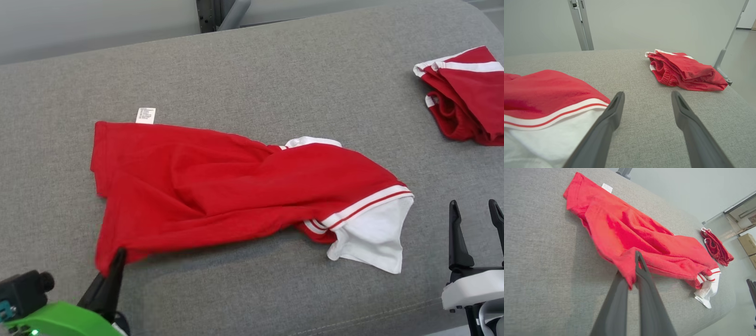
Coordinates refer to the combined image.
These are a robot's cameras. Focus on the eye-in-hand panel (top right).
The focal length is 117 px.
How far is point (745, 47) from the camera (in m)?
2.087
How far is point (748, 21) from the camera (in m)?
3.007
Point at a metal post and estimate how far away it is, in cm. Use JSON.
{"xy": [580, 24], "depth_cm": 59.8}
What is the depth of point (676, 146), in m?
0.171
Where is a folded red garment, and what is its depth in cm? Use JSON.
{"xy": [686, 71], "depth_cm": 22.5}
